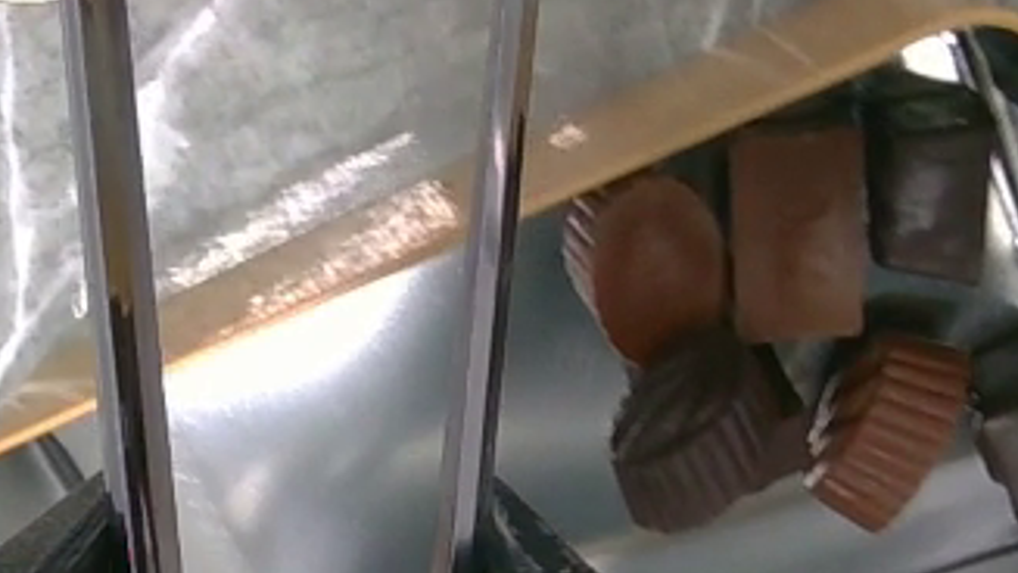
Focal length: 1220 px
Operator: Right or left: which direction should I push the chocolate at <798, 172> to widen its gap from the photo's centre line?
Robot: Right.
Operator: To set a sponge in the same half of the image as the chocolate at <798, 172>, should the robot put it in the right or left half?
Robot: Right.
